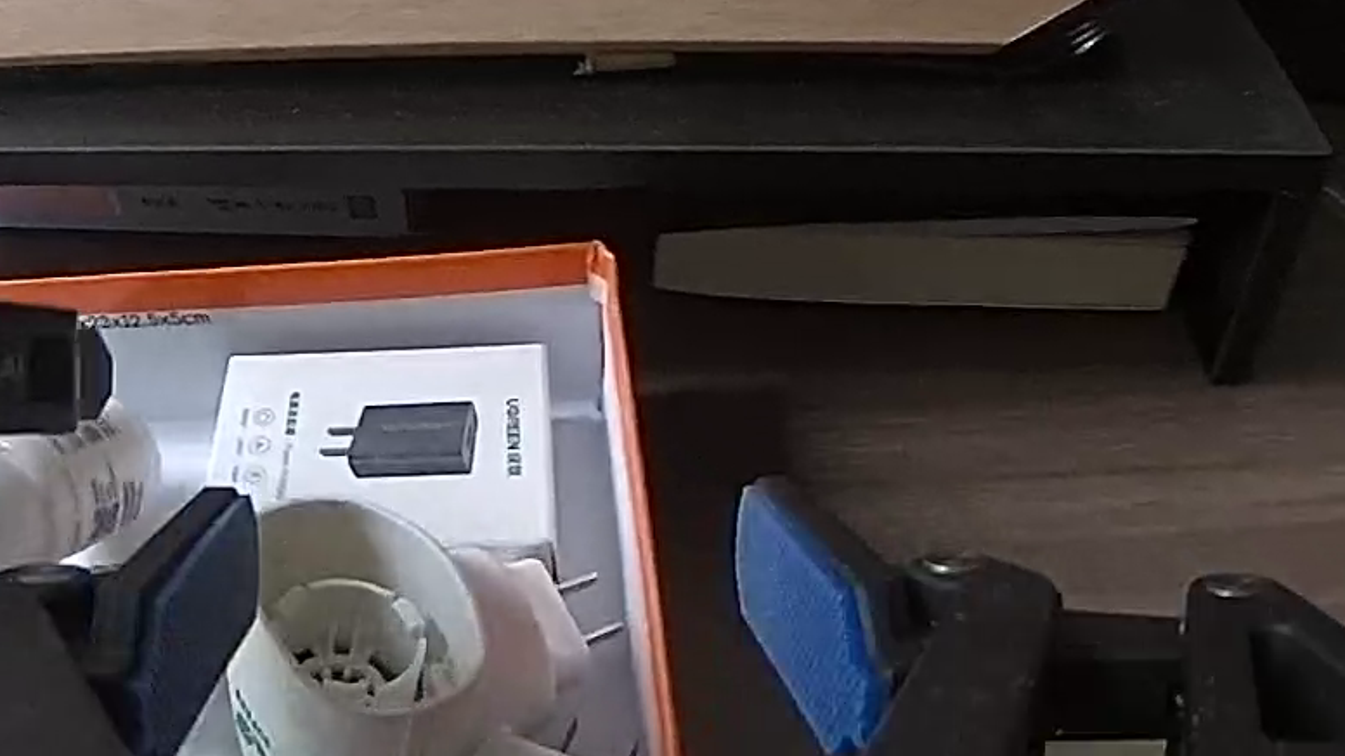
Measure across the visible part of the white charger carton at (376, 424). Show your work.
True size: about 7.6 cm
Endpoints: (222, 395), (549, 457)
Apparent size = sqrt((549 - 222)^2 + (457 - 395)^2) = 333 px
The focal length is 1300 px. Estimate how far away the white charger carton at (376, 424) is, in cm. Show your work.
Distance = focal length * true size / apparent size = 1300 * 7.6 / 333 = 29.7 cm
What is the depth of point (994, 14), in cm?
27.9
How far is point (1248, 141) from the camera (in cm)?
26.2
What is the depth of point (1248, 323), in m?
0.288
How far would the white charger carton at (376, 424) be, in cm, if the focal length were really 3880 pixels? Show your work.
Distance = focal length * true size / apparent size = 3880 * 7.6 / 333 = 88.6 cm
